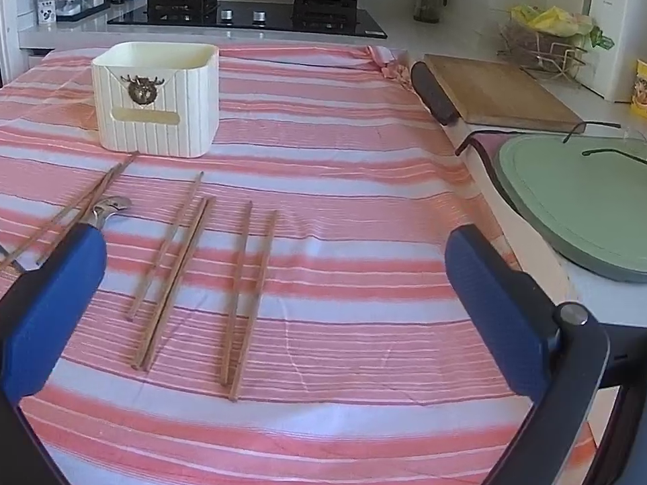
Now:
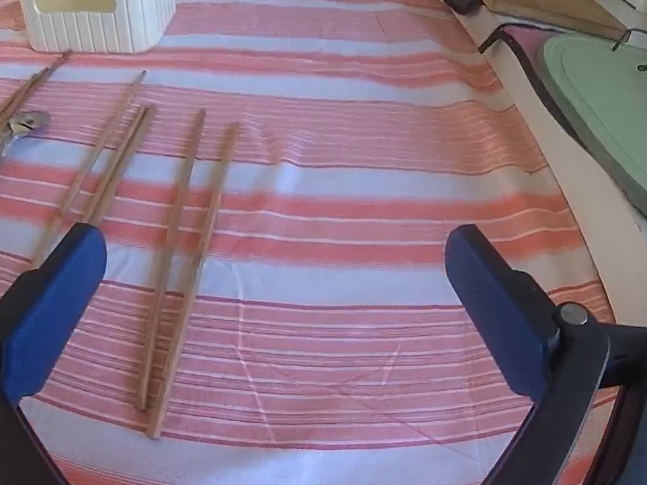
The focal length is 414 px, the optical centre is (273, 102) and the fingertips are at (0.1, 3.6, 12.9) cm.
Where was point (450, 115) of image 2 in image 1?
[430, 203]
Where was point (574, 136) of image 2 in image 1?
[519, 214]
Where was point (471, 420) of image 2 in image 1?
[444, 392]
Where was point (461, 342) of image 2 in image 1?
[431, 346]
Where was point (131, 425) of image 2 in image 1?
[217, 395]
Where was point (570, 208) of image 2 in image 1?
[518, 262]
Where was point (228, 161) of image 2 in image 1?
[271, 236]
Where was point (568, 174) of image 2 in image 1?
[516, 238]
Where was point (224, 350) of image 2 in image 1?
[277, 349]
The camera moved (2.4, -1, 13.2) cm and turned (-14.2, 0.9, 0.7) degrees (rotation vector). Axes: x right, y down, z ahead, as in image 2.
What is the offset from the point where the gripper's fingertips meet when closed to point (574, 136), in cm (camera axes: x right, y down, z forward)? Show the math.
In image 1: (519, 214)
Lens distortion: too large to triangulate
Depth ~ 23.0 cm
Right of the camera ~ 20.8 cm
Down from the camera ~ 2.3 cm
Offset = (right, down, depth) - fingertips = (20.8, 2.3, 23.0) - (0.1, 3.6, 12.9) = (20.7, -1.3, 10.1) cm
Is that point where the fingertips would close? no
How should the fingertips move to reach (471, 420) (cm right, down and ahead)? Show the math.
In image 1: (444, 392)
Lens distortion: too large to triangulate
Depth ~ 13.9 cm
Right of the camera ~ 9.6 cm
Down from the camera ~ 15.5 cm
Offset = (right, down, depth) - fingertips = (9.6, 15.5, 13.9) - (0.1, 3.6, 12.9) = (9.5, 11.9, 1.0) cm
Is that point where the fingertips would close? no
